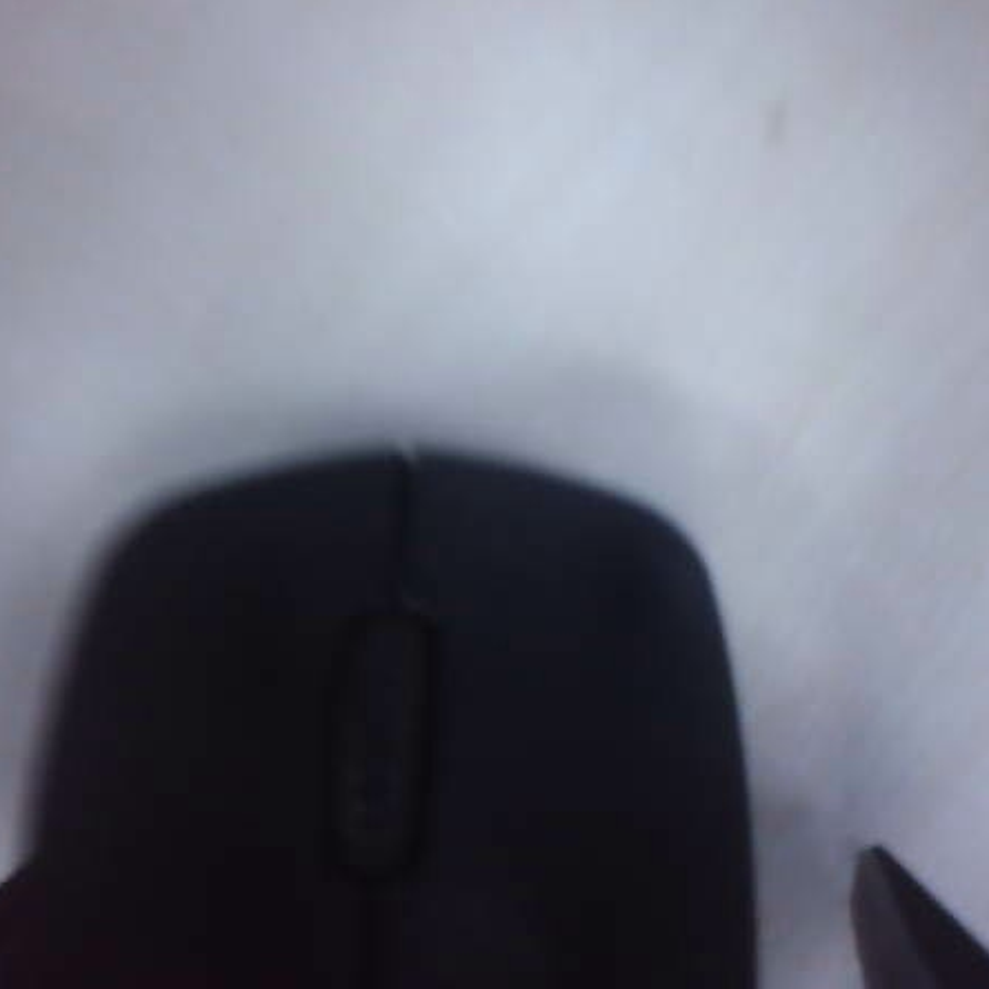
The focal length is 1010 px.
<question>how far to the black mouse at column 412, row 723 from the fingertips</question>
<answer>1.5 centimetres</answer>
